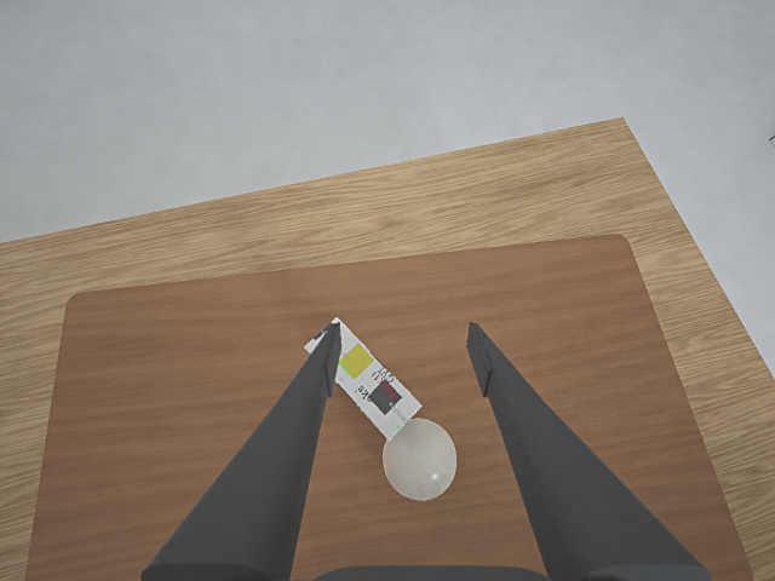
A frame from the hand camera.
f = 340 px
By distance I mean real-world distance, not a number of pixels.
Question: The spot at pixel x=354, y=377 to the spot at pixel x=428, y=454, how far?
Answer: 10 centimeters

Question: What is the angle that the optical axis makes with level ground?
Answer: 73 deg

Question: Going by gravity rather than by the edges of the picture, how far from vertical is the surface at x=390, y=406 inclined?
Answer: 90 deg

